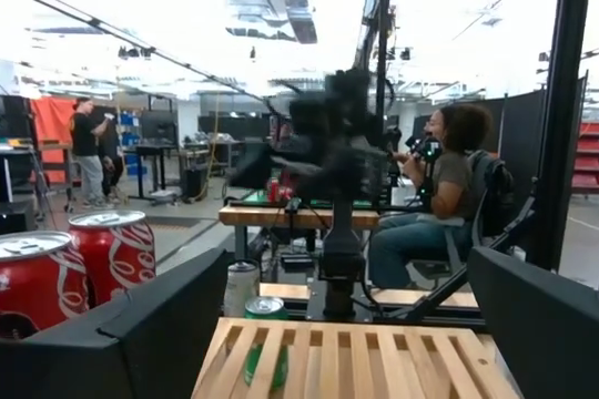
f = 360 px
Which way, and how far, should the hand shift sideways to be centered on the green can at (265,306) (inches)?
left: 3.4
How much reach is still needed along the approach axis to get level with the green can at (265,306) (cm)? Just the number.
33.6
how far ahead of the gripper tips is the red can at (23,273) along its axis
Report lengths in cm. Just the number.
7.6
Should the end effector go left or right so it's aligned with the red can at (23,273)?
left
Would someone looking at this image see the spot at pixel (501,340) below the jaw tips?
yes
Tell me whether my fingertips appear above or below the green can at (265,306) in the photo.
above
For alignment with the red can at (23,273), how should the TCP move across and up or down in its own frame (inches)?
left: 6.9 / down: 2.0
